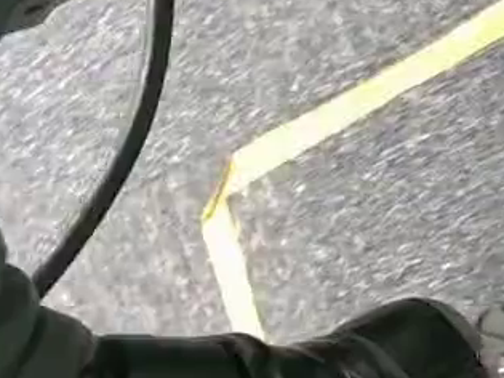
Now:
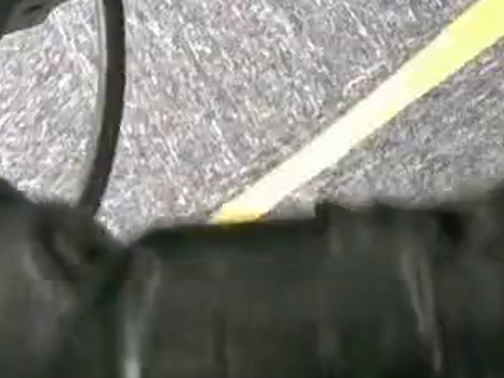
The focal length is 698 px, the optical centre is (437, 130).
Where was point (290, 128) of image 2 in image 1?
[411, 27]
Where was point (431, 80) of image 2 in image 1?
out of view
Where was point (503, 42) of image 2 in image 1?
out of view
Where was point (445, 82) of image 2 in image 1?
out of view
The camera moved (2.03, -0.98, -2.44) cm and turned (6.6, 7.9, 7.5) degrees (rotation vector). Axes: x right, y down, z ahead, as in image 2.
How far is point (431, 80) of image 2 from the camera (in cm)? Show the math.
Match in image 1: out of view, so can't triangulate
Depth: about 59.2 cm
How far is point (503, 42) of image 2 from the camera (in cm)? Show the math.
Match in image 1: out of view, so can't triangulate
Depth: about 57.3 cm
